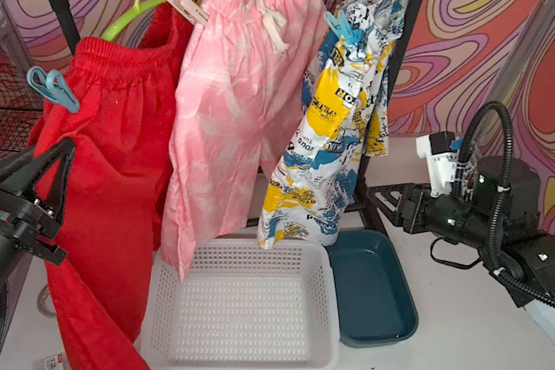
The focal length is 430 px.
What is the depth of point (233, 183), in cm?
82.7
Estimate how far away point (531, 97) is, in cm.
104.1
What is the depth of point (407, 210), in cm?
60.3
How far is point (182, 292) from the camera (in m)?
0.921
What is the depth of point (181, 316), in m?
0.896
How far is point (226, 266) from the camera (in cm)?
93.0
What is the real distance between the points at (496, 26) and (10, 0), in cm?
110.0
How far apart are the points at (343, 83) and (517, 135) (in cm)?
74.6
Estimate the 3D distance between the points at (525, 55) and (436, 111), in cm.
24.5
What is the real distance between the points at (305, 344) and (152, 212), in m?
0.416
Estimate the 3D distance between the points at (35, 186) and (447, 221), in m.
0.500
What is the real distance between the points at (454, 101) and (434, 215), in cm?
71.5
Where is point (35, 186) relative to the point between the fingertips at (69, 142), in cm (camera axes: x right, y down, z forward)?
-0.8, 4.0, -4.6
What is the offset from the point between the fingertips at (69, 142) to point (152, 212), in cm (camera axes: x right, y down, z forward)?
1.1, 8.6, 29.2
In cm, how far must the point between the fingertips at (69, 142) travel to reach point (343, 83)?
35.2
